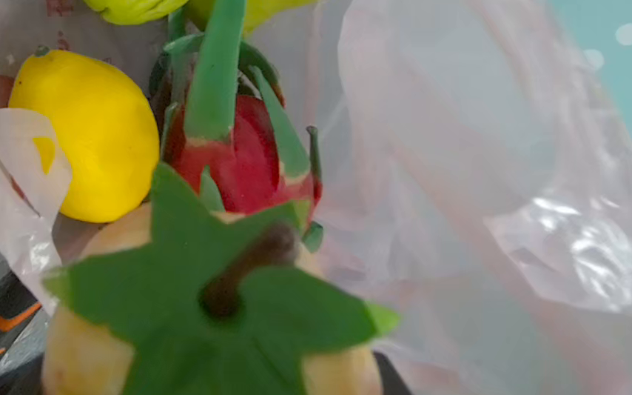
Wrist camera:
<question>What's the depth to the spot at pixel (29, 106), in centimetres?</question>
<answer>It's roughly 18.2 cm from the lens.</answer>
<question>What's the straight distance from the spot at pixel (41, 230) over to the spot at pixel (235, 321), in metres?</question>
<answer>Estimated: 0.107 m.</answer>
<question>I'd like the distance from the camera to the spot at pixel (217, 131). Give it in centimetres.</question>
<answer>Around 25.7 cm.</answer>
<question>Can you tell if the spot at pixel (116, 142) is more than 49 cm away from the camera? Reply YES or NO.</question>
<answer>NO</answer>
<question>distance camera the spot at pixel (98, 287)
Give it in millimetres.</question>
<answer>Estimated at 75 mm.</answer>
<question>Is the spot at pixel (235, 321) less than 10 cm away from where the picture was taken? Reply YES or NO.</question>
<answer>YES</answer>
